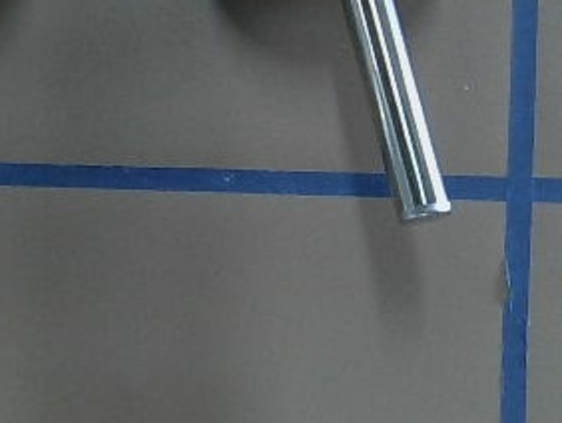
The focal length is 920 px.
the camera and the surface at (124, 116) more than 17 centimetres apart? yes
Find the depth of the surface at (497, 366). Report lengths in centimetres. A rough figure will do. 38
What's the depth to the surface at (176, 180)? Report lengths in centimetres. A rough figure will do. 39
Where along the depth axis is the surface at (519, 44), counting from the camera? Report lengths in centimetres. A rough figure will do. 39
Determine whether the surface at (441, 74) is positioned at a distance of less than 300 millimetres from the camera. no
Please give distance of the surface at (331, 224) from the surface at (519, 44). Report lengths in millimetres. 105
